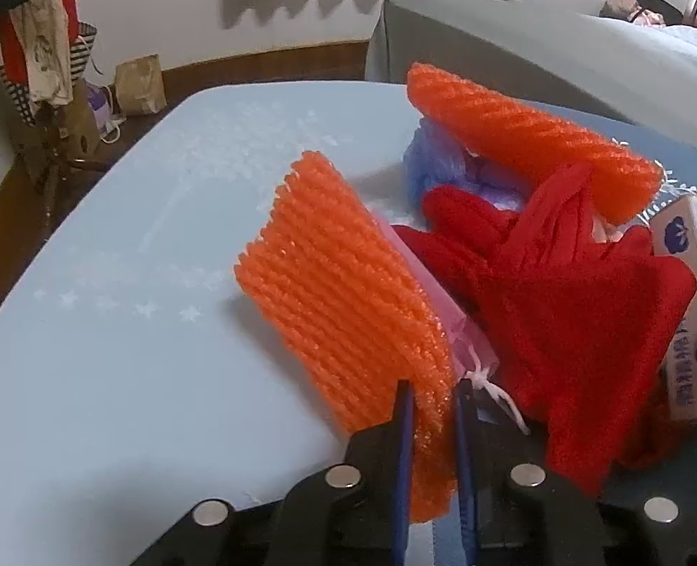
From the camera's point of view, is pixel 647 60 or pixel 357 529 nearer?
pixel 357 529

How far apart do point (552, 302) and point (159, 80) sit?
6.619 ft

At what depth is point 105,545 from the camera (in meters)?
0.13

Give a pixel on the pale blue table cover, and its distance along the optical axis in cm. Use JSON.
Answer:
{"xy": [79, 365], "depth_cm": 18.7}

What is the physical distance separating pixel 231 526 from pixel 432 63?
138.0 centimetres

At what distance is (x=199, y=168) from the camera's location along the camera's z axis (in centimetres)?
31.6

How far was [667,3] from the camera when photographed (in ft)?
5.83

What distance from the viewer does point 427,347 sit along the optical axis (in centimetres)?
12.1

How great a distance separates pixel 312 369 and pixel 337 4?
82.87 inches

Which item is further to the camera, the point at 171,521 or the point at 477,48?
the point at 477,48

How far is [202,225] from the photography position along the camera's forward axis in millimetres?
263

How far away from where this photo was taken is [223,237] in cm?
25.4

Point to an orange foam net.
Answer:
(348, 309)

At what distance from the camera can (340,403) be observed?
0.445 feet

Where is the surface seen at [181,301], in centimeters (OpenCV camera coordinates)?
(-8.9, 1.0, 21.7)

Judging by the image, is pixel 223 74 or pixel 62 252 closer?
pixel 62 252

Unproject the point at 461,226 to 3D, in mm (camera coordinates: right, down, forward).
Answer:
(50, -25, 188)

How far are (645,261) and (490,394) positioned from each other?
0.252 feet

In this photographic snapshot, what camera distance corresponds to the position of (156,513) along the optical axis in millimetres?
139
